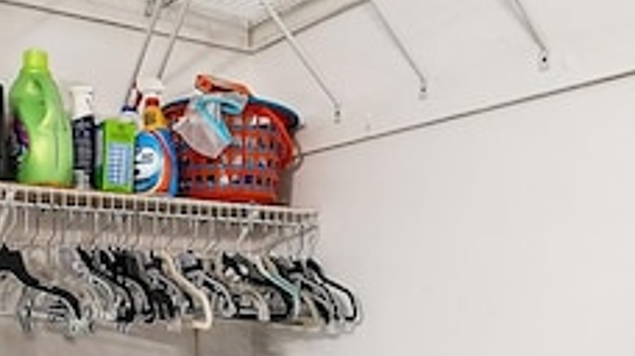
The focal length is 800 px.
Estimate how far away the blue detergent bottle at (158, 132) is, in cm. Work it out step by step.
Edge pixels: (158, 81), (156, 196)
Physical size ≈ 28.1 cm
Size in the image = sqrt((158 - 156)^2 + (196 - 81)^2) = 115 px
Distance from the camera = focal length * physical size / size in the image = 800 * 28.1 / 115 = 195.5 cm
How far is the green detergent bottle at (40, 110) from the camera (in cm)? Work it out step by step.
Edge pixels: (33, 48), (46, 187)
Physical size ≈ 30.9 cm
Size in the image = sqrt((46 - 33)^2 + (187 - 48)^2) = 140 px
Distance from the camera = focal length * physical size / size in the image = 800 * 30.9 / 140 = 176.6 cm
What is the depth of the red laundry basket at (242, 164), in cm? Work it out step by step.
Edge pixels: (176, 150), (299, 150)
Physical size ≈ 31.5 cm
Size in the image = 299 - 176 = 123 px
Distance from the camera = focal length * physical size / size in the image = 800 * 31.5 / 123 = 204.9 cm
